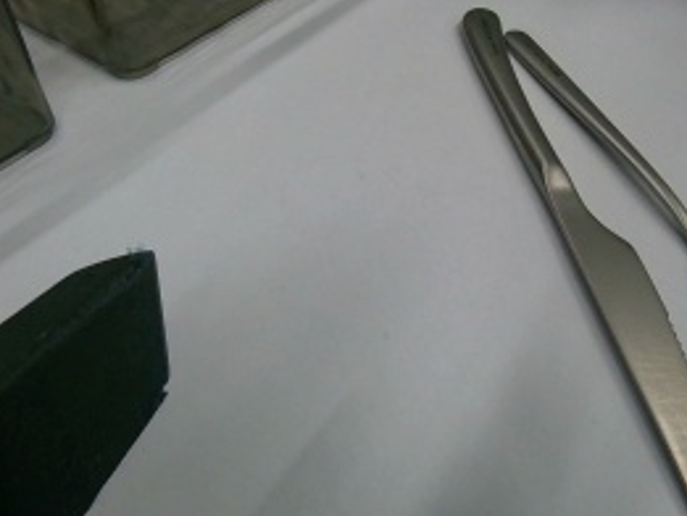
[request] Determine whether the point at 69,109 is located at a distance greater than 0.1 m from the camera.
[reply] yes
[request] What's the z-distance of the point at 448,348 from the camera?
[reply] 15.3 cm
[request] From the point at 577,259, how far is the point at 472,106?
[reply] 7.9 cm
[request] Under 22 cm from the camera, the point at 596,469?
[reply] yes
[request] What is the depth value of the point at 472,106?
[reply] 21.7 cm
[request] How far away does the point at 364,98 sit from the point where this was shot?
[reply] 21.7 cm
